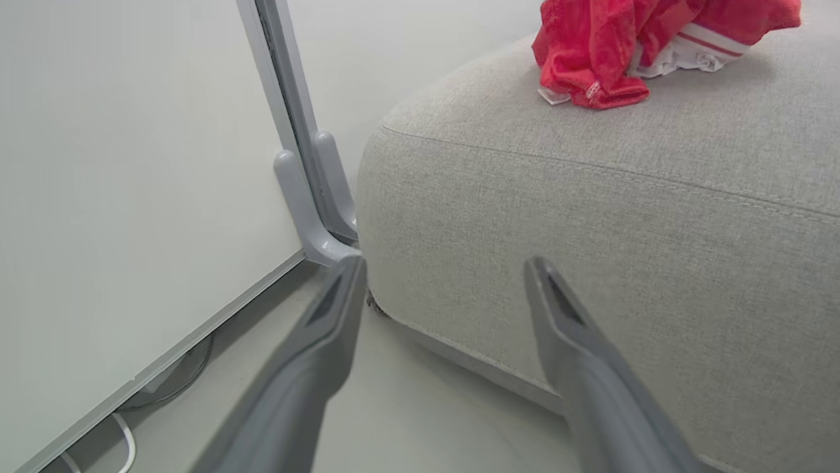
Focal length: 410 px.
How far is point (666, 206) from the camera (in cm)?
26.0
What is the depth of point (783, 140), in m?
0.254
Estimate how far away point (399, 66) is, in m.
0.766
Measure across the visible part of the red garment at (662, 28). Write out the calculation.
Real size ≈ 18.1 cm
Endpoints: (541, 28), (783, 28)
Size in the image = 783 - 541 = 242 px
